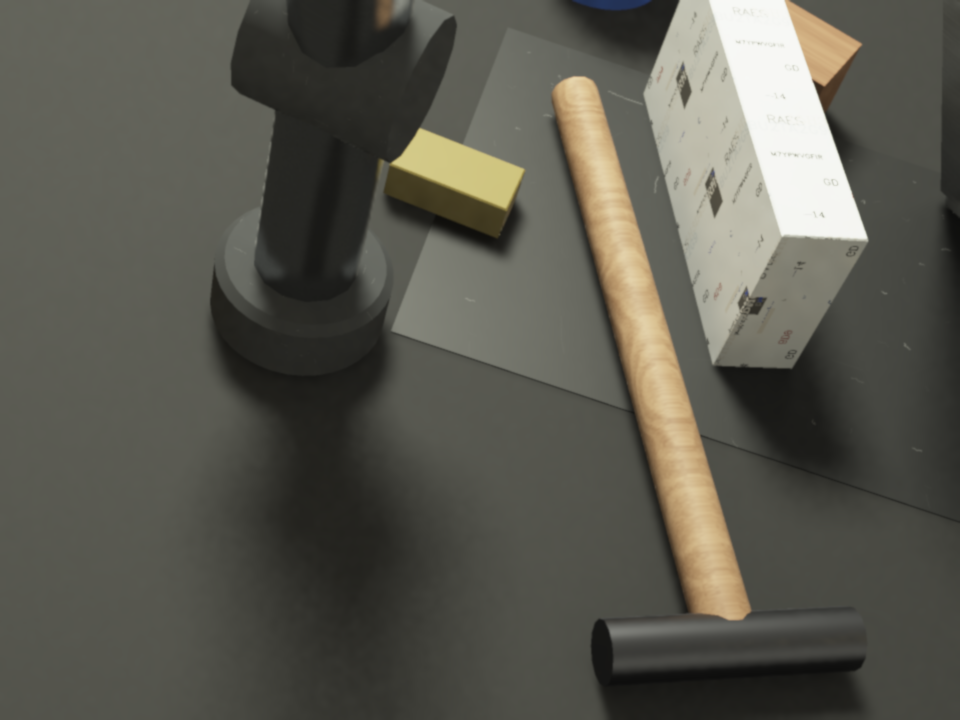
### Find the depth of the box at pixel x=455, y=182.
[A] 42.6 inches
[B] 29.7 inches
[C] 61.3 inches
[D] 20.7 inches
[B]

### Find the depth of the hammer at pixel x=678, y=467.
[A] 26.5 inches
[B] 15.5 inches
[A]

### Find the depth of the spot at pixel x=538, y=473.
[A] 9.4 inches
[B] 13.4 inches
[C] 27.0 inches
[D] 19.0 inches
[C]

